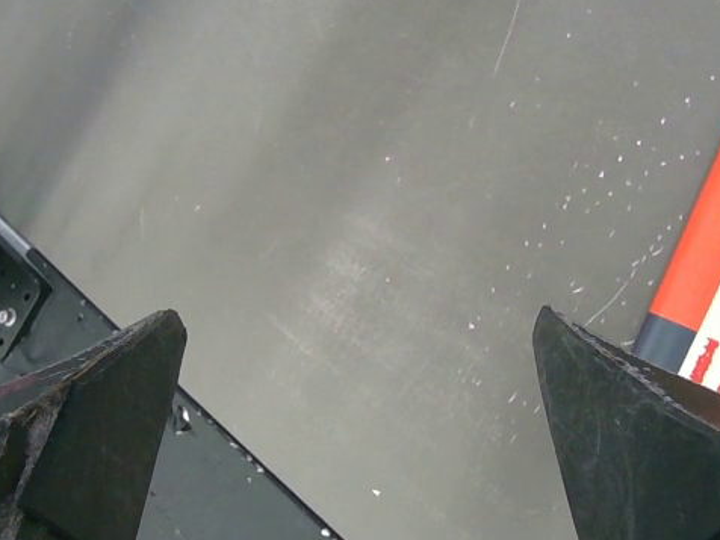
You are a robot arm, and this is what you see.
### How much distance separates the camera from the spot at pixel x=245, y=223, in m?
0.389

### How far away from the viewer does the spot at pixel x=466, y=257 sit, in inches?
12.6

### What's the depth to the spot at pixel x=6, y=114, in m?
0.526

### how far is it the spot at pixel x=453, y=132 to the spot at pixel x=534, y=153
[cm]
4.9

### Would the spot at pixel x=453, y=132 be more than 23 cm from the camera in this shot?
Yes.

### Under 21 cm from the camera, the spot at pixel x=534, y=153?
No.

